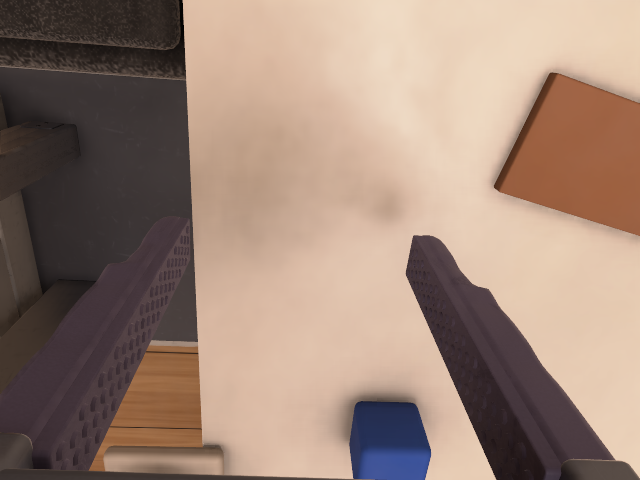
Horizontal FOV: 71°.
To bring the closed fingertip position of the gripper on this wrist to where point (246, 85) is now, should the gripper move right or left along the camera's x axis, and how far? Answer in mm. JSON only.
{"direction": "left", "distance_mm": 22}

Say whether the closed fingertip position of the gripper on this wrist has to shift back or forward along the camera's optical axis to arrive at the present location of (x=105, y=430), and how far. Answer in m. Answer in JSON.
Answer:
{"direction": "back", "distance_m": 0.074}

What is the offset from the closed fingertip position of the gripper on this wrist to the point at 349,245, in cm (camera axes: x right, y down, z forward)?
(2.0, 0.0, 3.9)

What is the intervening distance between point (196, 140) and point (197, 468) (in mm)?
180

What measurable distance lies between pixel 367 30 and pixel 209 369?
17.6cm

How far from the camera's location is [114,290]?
0.369ft

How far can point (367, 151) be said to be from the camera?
0.621 ft

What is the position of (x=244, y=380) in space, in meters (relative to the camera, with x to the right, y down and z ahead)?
(-0.040, 0.074, 0.238)

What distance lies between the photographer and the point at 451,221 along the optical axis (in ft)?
0.670

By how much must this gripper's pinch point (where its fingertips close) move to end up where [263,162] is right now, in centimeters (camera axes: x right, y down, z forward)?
(-1.7, -3.5, 2.1)

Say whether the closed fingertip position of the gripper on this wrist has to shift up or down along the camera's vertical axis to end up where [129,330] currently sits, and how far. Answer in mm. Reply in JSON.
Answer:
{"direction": "down", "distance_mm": 18}

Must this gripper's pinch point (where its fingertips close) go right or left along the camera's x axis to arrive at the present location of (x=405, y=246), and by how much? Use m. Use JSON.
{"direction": "right", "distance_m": 0.046}

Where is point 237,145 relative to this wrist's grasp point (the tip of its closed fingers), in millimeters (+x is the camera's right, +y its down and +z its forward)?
(-27, -41, 18)

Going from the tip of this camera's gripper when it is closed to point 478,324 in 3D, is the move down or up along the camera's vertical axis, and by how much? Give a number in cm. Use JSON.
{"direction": "down", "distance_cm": 1.9}

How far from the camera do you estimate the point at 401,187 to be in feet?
0.645

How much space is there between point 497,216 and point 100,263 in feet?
2.714

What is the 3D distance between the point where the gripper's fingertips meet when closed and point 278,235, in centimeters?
3.8

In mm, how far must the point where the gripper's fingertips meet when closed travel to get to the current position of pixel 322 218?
36

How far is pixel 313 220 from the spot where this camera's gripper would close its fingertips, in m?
0.035

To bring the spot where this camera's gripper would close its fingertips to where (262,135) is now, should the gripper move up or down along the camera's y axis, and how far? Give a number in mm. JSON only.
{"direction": "up", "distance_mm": 45}
